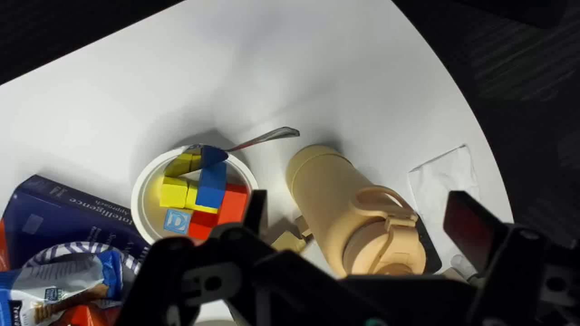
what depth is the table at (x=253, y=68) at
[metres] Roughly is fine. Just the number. 0.43
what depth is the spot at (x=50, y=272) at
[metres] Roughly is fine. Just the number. 0.38
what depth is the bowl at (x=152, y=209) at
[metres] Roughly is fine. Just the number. 0.42
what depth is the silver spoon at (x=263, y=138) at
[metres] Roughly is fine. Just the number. 0.33
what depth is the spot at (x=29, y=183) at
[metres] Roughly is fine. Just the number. 0.41
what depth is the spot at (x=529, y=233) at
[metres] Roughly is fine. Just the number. 0.12
